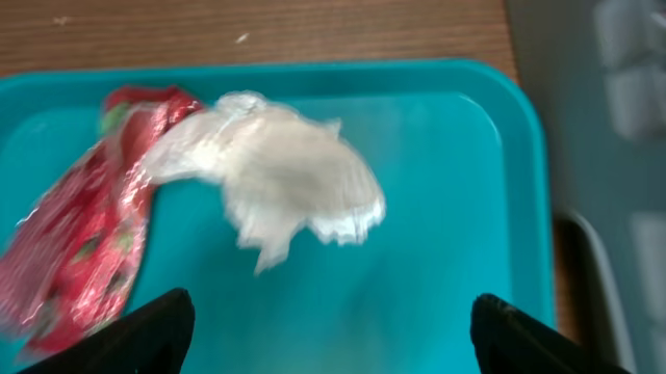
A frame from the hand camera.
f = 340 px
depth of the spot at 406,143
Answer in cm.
19.0 cm
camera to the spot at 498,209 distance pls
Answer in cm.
19.4 cm
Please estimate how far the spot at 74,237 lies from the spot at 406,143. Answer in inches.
6.7 in
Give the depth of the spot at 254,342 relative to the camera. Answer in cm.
18.1 cm
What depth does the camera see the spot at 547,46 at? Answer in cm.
18.0 cm
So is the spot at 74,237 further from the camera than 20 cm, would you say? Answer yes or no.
No
